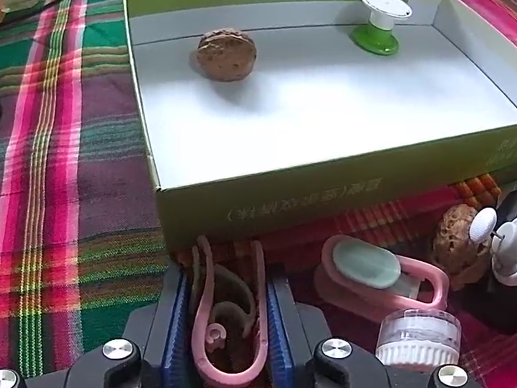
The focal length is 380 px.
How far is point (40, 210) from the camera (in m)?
0.145
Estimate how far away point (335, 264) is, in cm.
11.1
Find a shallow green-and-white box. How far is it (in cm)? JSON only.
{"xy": [356, 184], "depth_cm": 13.3}
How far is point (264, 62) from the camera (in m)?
0.212
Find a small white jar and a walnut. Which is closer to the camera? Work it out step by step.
Small white jar: pixel (418, 337), depth ≈ 9.3 cm
Walnut: pixel (226, 53), depth ≈ 18.4 cm
Compare the depths: 9.3 < 18.4
Answer: small white jar
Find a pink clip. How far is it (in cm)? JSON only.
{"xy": [217, 334], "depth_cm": 10.6}
